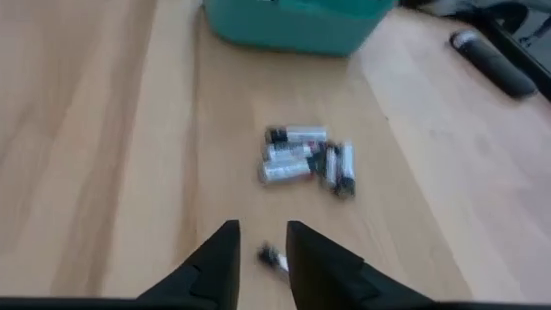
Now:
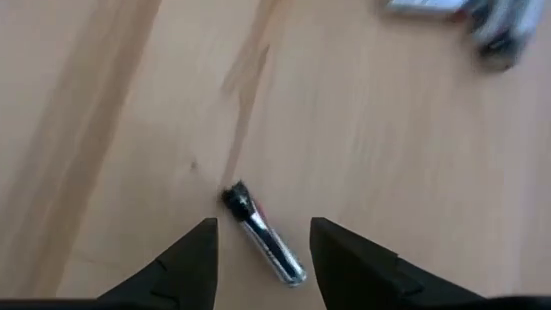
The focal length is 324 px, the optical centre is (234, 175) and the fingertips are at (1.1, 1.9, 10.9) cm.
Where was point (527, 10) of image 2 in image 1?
[345, 160]
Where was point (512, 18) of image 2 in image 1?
[340, 166]
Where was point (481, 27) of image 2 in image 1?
[326, 176]
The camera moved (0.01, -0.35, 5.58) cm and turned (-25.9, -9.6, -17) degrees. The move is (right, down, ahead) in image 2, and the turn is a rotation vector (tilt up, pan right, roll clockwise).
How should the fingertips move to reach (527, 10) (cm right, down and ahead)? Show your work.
In image 1: (345, 160)
Lens distortion: small
Without the rotation = (345, 160) rotated by (25.9, 9.6, 17) degrees = (451, 45)
Shift in x = 451 - 527 = -76 px
Pixels from centre = 451 - 234 = 217 px
Depth = (focal length * move right - pixels from centre * move ahead) / shift = (324 * 0.01 - 217 * 5.58) / (-76) = (3.24 - 1210.86) / (-76) = -1207.62 / (-76) = 15.9 cm
Right of the camera ~ 14.5 cm
Down from the camera ~ -8.2 cm
Offset = (right, down, depth) - fingertips = (14.5, -8.2, 15.9) - (1.1, 1.9, 10.9) = (13.4, -10.1, 5.0) cm
Would the fingertips close on that exact spot? no
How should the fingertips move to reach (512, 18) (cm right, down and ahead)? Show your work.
In image 1: (340, 166)
Lens distortion: small
Without the rotation = (340, 166) rotated by (25.9, 9.6, 17) degrees = (441, 51)
Shift in x = 441 - 512 = -71 px
Pixels from centre = 441 - 234 = 207 px
Depth = (focal length * move right - pixels from centre * move ahead) / shift = (324 * 0.01 - 207 * 5.58) / (-71) = (3.24 - 1155.06) / (-71) = -1151.82 / (-71) = 16.2 cm
Right of the camera ~ 14.0 cm
Down from the camera ~ -8.0 cm
Offset = (right, down, depth) - fingertips = (14.0, -8.0, 16.2) - (1.1, 1.9, 10.9) = (12.9, -9.9, 5.3) cm
Would the fingertips close on that exact spot? no
